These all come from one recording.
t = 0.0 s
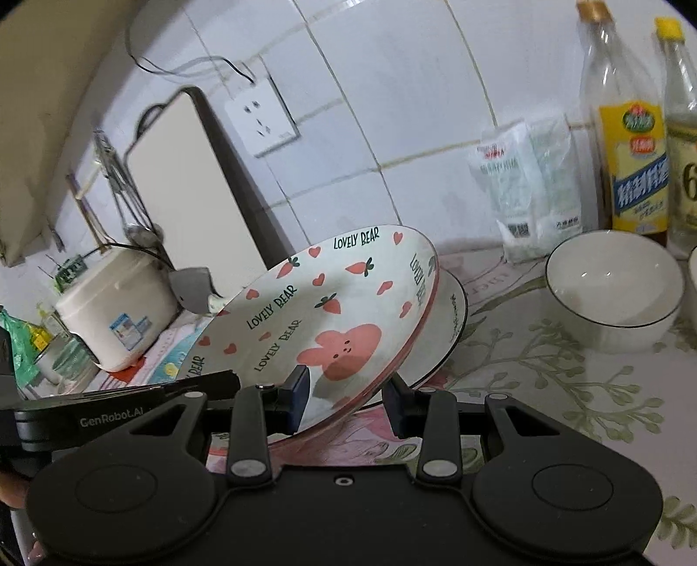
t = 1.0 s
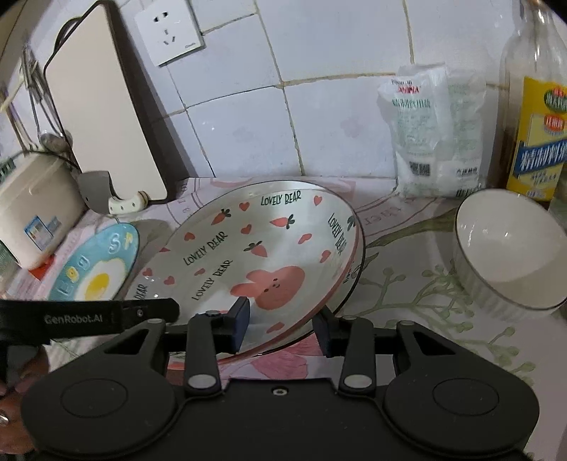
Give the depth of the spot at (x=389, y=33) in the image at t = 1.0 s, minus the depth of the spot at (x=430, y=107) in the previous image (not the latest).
-114 millimetres.
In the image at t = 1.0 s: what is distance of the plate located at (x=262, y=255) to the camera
Approximately 211 millimetres.
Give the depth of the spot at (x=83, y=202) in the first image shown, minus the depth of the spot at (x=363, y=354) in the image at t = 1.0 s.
619 millimetres.
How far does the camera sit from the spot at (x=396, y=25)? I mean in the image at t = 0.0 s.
Approximately 242 millimetres.
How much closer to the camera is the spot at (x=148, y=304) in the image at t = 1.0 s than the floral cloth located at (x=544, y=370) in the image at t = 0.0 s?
46 millimetres.
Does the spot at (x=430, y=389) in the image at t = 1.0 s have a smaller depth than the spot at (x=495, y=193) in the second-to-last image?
Yes.
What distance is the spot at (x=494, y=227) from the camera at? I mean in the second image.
Approximately 171 millimetres.
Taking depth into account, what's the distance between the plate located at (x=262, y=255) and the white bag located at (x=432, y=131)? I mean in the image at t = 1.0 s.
Approximately 202 millimetres.
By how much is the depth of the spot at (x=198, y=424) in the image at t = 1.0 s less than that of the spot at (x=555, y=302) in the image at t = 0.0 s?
146 millimetres.
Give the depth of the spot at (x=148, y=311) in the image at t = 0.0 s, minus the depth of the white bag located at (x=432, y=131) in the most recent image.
382 millimetres.
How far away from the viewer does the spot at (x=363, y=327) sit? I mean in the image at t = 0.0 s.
Approximately 184 millimetres.
